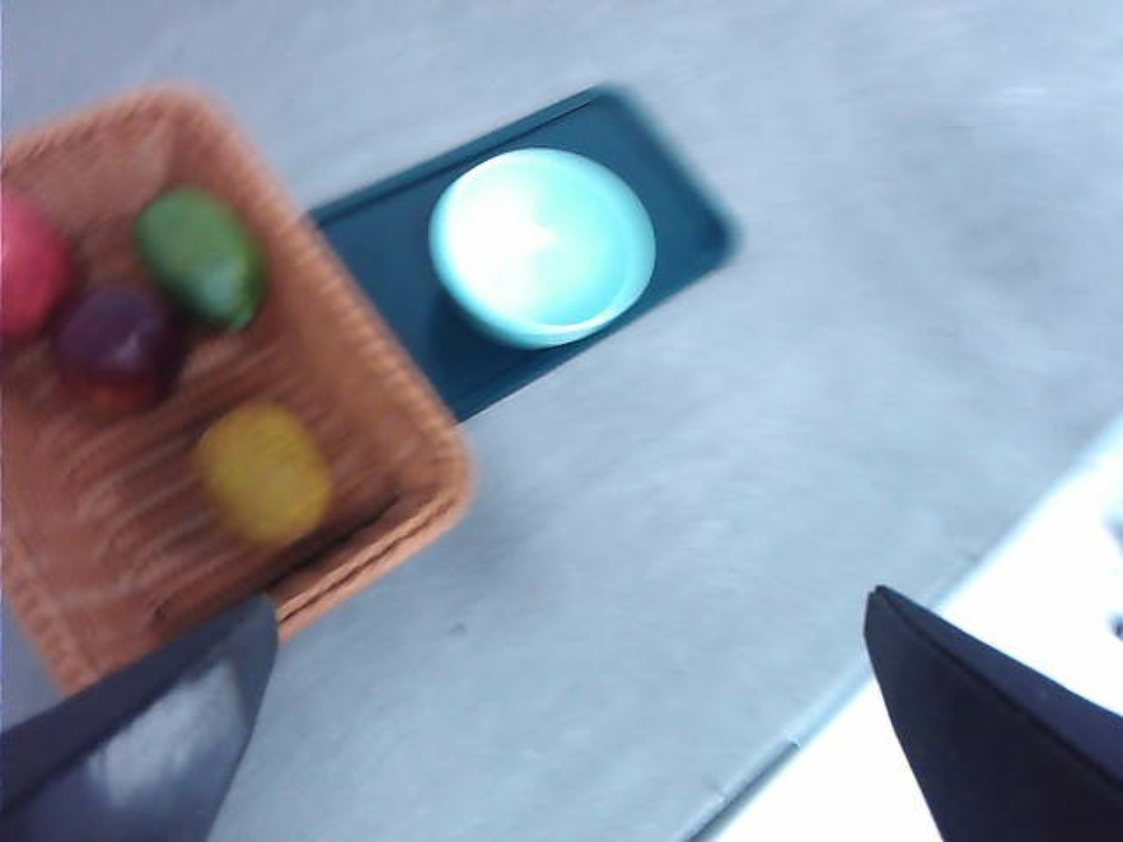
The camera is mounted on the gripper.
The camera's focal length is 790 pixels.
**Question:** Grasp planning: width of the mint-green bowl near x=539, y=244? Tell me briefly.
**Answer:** Probably around 121 mm.

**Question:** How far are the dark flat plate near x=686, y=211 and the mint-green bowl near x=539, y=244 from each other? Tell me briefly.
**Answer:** Just about 117 mm.

